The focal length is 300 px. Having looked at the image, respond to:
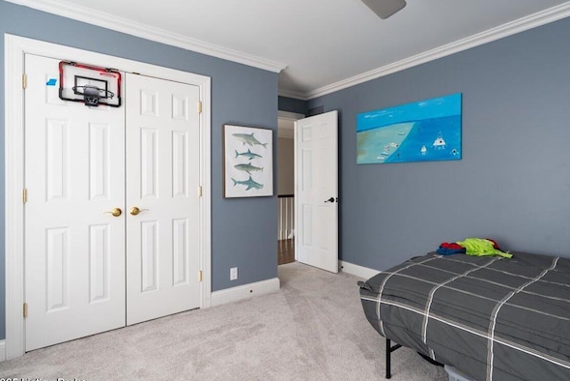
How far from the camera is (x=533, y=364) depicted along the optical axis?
1.22m

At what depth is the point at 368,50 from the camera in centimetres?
313

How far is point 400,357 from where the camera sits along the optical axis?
6.82ft

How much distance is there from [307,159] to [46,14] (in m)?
3.13

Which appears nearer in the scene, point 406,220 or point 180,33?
point 180,33

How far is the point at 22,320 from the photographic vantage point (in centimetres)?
219

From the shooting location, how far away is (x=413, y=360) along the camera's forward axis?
2038mm

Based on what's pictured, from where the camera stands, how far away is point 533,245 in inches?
97.3

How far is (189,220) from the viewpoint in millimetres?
2923

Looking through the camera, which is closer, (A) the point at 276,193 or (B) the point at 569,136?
(B) the point at 569,136

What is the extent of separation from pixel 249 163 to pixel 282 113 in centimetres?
155

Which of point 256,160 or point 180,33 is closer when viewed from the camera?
point 180,33

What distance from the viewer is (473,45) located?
2.83 meters

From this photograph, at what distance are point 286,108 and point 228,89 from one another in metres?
1.52

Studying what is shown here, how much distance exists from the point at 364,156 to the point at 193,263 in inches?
94.2

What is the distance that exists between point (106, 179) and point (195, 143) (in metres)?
0.83

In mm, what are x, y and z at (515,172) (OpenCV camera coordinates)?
(1993, -154, 2577)

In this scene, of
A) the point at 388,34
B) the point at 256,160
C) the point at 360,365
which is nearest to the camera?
the point at 360,365

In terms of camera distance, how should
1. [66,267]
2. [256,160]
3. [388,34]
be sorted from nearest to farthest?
[66,267] < [388,34] < [256,160]

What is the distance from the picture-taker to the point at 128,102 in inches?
102

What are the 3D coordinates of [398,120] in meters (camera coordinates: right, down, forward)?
(1.29, -0.79, 3.42)

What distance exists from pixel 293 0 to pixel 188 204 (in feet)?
6.37

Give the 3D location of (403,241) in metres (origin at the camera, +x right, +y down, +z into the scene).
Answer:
(1.36, 0.58, 3.44)
